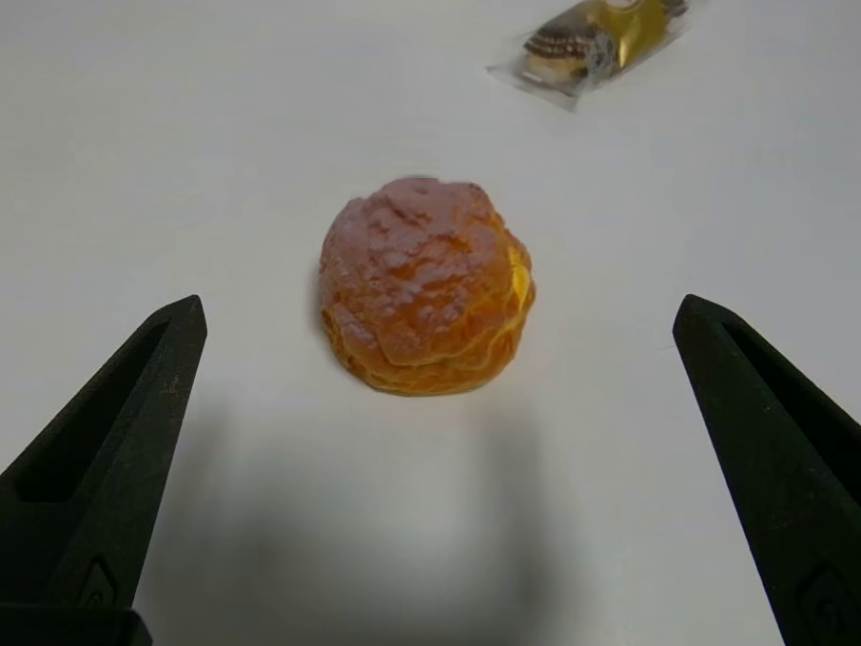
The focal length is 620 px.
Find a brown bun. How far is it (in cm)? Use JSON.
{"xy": [428, 288], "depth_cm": 18.1}
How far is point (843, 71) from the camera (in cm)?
36.6
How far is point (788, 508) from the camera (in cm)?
8.8
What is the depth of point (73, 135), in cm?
30.9
